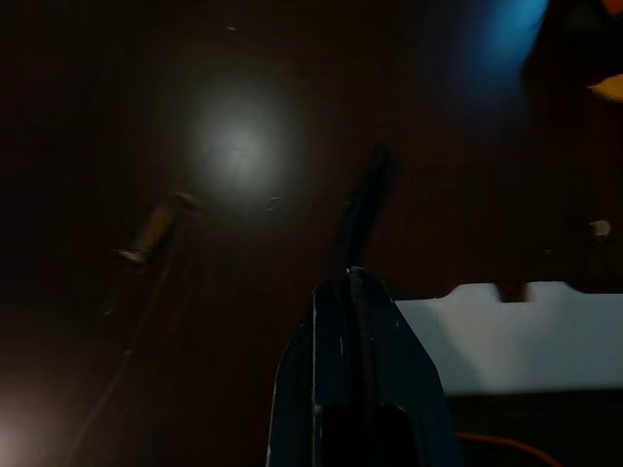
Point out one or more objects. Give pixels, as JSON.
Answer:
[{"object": "white paper scrap", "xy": [505, 335]}]

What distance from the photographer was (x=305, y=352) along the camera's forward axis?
7.3 cm

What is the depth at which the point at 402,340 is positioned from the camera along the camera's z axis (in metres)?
0.076

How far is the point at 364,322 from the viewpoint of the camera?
0.261ft

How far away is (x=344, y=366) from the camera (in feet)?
0.230

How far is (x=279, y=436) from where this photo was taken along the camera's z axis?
0.204ft
